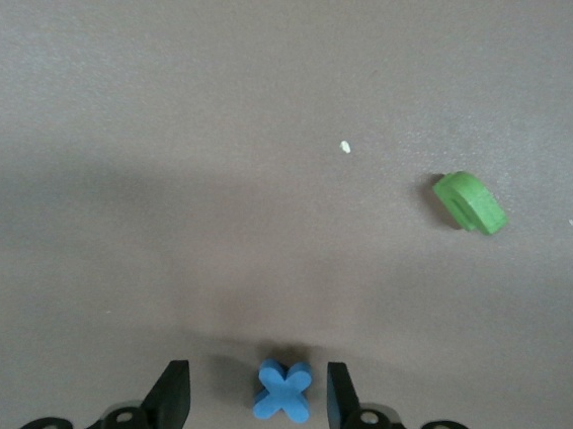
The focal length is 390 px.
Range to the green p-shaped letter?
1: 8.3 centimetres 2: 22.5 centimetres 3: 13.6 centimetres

3

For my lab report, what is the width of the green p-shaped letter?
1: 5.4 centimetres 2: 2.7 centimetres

2

